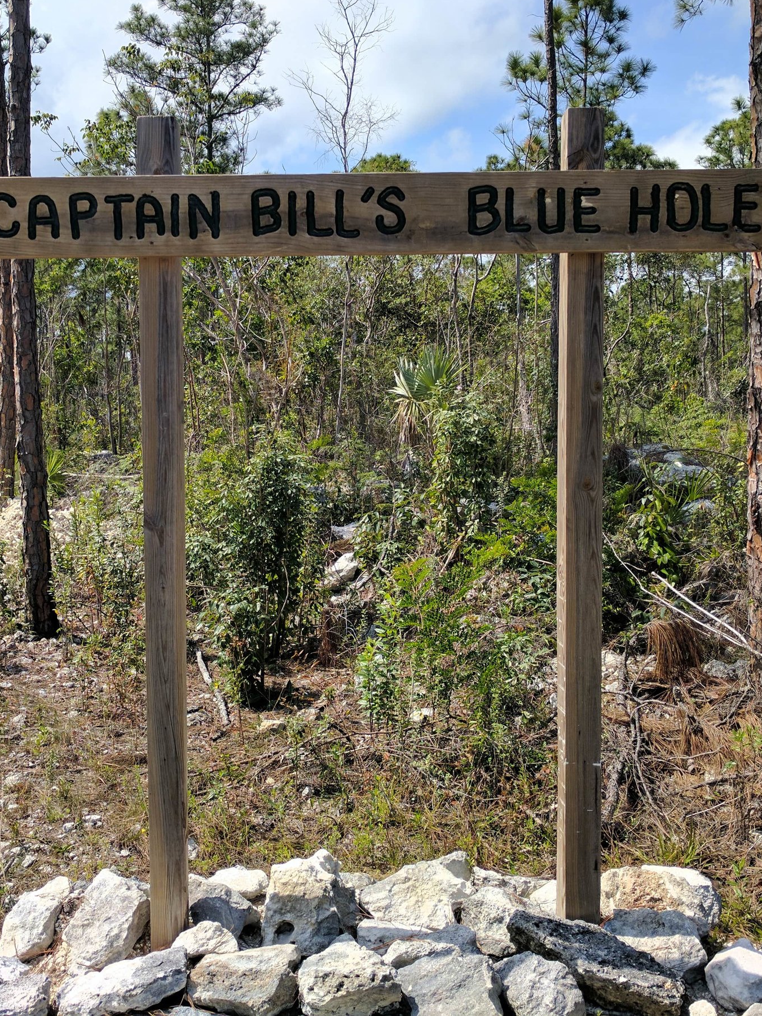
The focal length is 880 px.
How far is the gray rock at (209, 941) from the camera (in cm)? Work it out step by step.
Opposite edges: (171, 947), (234, 936)
Actual span ~ 20.2 cm
Span in pixels = sqrt((234 - 171)**2 + (947 - 936)**2) = 64 px
Depth = focal length * actual span / span in pixels = 880 * 20.2 / 64 = 277.8 cm
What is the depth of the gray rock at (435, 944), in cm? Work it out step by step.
Opposite edges: (384, 954), (475, 937)
Actual span ~ 27.9 cm
Span in pixels = sqrt((475 - 384)**2 + (954 - 937)**2) = 93 px
Depth = focal length * actual span / span in pixels = 880 * 27.9 / 93 = 264.0 cm
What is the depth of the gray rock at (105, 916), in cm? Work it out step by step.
Opposite edges: (126, 878), (72, 976)
Actual span ~ 36.4 cm
Span in pixels = sqrt((126 - 72)**2 + (976 - 878)**2) = 112 px
Depth = focal length * actual span / span in pixels = 880 * 36.4 / 112 = 286.0 cm
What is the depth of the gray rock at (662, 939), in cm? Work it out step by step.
Opposite edges: (614, 910), (704, 965)
Actual span ~ 34.3 cm
Span in pixels = sqrt((704 - 614)**2 + (965 - 910)**2) = 105 px
Depth = focal length * actual span / span in pixels = 880 * 34.3 / 105 = 287.5 cm
